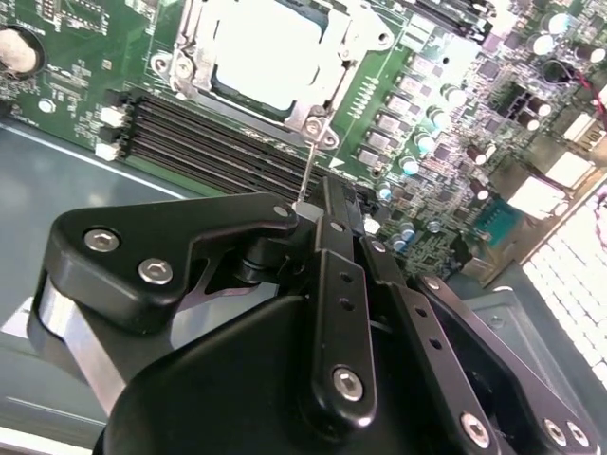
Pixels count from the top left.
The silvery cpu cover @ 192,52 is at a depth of 17.9 cm.
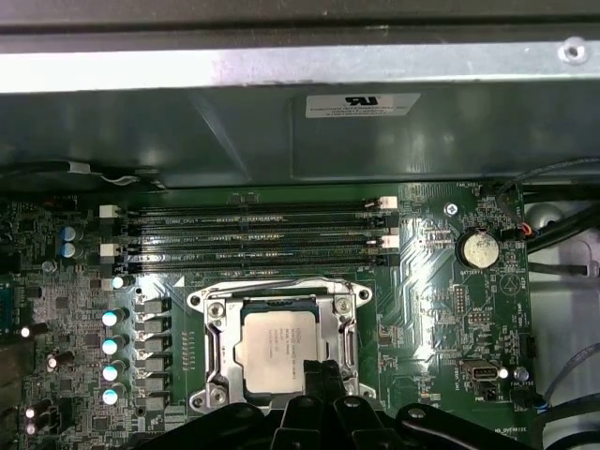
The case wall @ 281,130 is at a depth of 12.3 cm.
